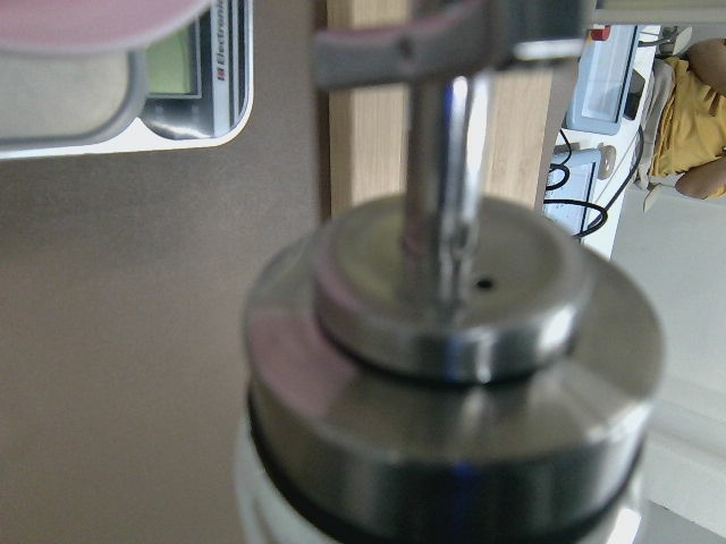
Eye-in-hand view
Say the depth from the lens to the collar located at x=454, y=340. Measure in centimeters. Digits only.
11.4
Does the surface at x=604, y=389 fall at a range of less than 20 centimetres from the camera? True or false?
true
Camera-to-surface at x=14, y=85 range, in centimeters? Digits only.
13.6
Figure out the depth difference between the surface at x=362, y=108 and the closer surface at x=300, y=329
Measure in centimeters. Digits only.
13.7
